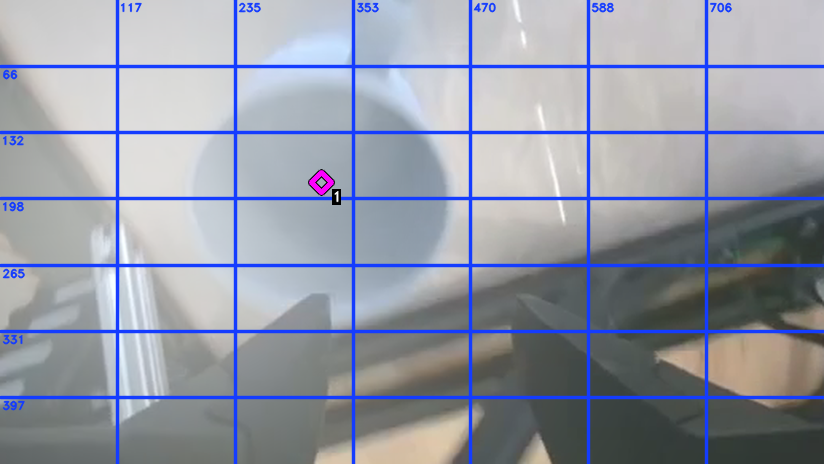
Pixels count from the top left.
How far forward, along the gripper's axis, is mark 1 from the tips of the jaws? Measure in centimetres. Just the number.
14.5
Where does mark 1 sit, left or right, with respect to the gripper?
left
